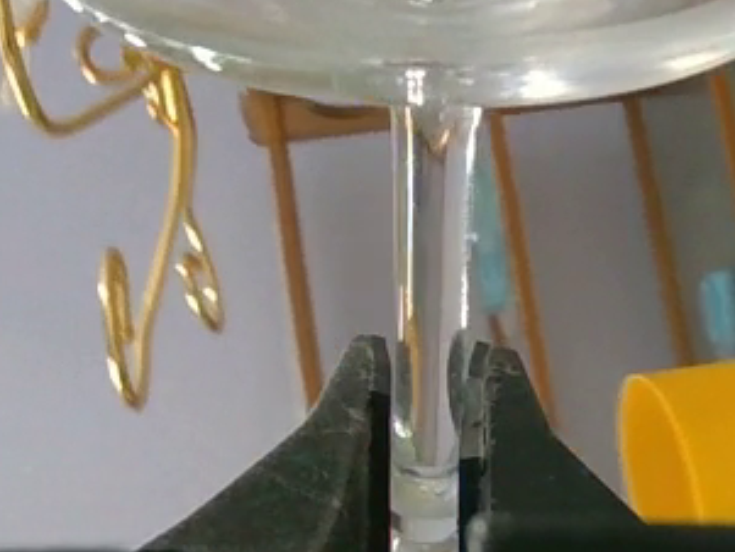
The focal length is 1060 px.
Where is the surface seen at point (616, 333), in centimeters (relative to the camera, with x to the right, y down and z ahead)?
(19.0, 4.3, 78.8)

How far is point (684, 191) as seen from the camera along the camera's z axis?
72.9 cm

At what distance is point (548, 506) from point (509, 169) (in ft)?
1.90

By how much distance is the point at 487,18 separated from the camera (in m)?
0.09

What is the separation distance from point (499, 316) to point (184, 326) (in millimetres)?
258

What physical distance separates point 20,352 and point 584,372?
1.376 feet

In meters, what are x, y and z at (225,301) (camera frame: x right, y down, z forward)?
(-0.105, 0.019, 0.830)

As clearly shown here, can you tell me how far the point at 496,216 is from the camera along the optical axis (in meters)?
0.67

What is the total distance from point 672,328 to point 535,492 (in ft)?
2.38

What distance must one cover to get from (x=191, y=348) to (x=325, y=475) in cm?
73.5

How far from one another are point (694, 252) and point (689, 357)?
80 millimetres

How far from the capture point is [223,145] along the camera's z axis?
2.820ft

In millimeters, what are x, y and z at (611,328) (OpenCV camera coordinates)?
(186, 40, 789)

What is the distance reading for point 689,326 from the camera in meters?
0.75

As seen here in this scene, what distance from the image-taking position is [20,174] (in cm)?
85.2

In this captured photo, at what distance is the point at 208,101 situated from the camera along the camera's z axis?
86.8 centimetres

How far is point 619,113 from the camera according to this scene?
82.2cm

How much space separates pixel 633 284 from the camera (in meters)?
0.80
